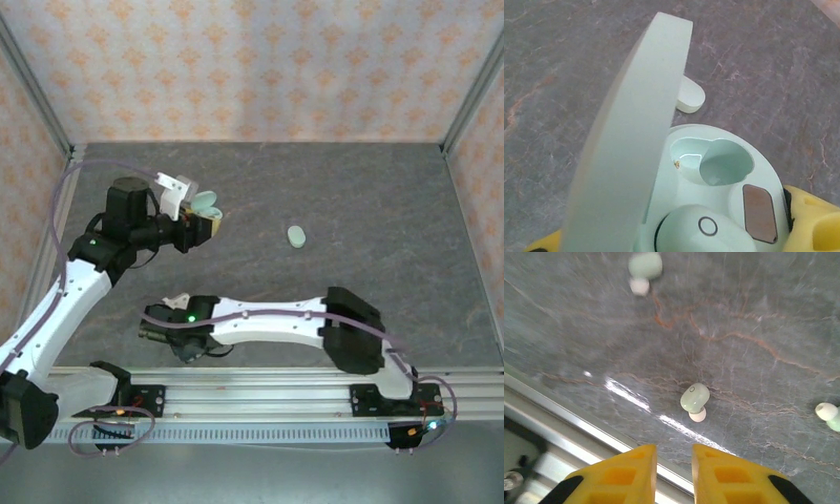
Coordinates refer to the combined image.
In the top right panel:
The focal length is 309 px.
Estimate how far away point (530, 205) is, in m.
0.298
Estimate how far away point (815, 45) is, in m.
0.627
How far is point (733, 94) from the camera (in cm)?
47.4
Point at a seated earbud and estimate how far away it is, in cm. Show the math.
Pixel: (708, 248)
Edges: (655, 244), (754, 244)
Size in pixels = 754 - 655 = 99 px
True size ≈ 2.2 cm
Distance from the camera = focal length × true size / size in pixels = 309 × 2.2 / 99 = 6.9 cm
